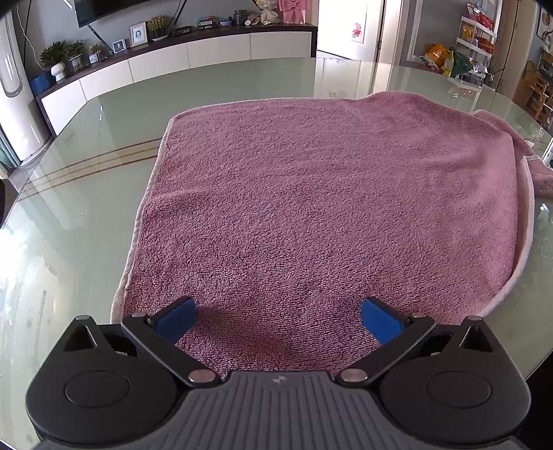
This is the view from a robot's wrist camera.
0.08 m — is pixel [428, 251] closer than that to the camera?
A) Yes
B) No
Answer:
B
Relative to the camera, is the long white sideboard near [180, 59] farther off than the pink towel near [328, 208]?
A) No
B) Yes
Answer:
B
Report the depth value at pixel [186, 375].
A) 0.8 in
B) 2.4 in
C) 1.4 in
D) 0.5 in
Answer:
B
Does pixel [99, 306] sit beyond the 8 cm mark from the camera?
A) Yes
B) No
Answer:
A
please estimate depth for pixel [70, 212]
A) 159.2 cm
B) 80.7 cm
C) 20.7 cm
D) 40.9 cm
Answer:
C
